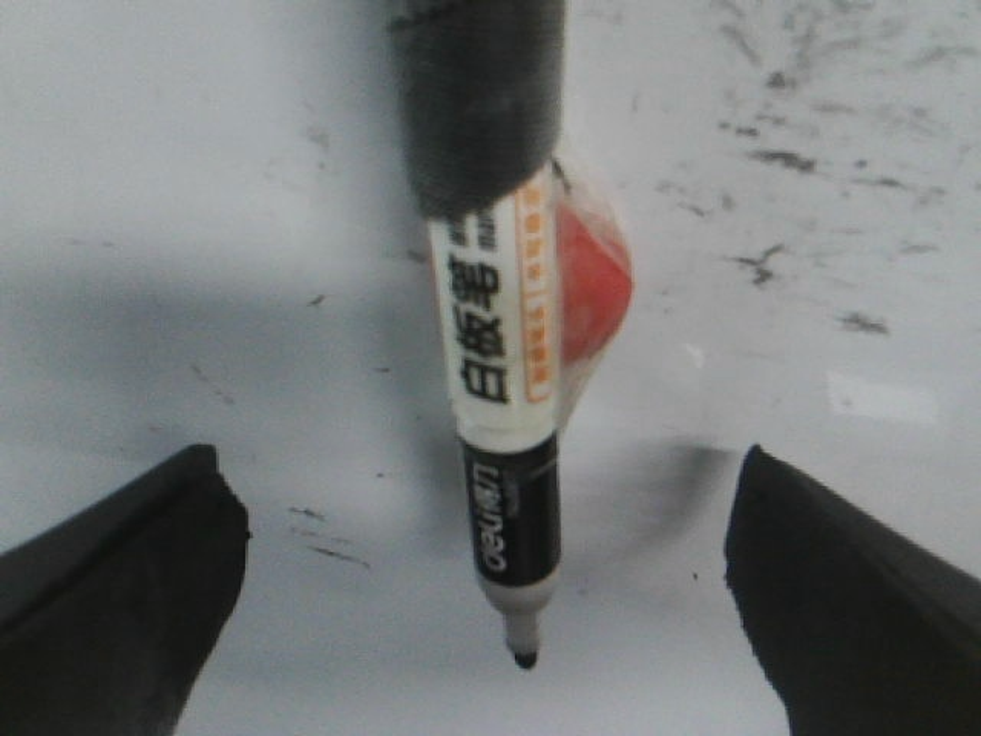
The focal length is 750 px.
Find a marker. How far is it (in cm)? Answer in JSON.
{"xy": [495, 267], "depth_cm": 8.7}
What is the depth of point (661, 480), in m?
0.141
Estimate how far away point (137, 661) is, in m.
0.078
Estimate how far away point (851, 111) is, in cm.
9.8
